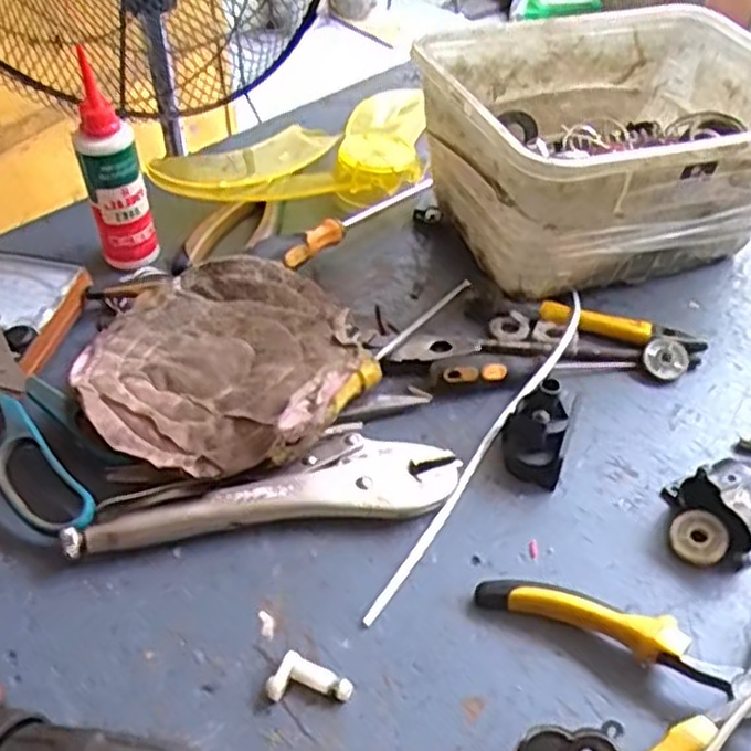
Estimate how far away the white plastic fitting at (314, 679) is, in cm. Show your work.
Edges: (264, 687), (353, 687)
Actual size across the line of sight ≈ 4.3 cm
Size in pixels = 353 − 264 = 89 px
Focal length ≈ 800 px
Distance from the camera = focal length × actual size ÷ size in pixels = 800 × 4.3 ÷ 89 = 38.7 cm
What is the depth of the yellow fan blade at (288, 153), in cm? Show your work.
Edges: (148, 178), (423, 97)
Actual size across the line of sight ≈ 24.7 cm
Size in pixels = √((423 − 148)² + (178 − 97)²) = 287 px
Distance from the camera = focal length × actual size ÷ size in pixels = 800 × 24.7 ÷ 287 = 68.9 cm
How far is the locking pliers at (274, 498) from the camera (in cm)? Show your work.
Edges: (63, 531), (457, 482)
Actual size across the line of sight ≈ 22.8 cm
Size in pixels = √((457 − 63)² + (531 − 482)²) = 397 px
Distance from the camera = focal length × actual size ÷ size in pixels = 800 × 22.8 ÷ 397 = 45.9 cm
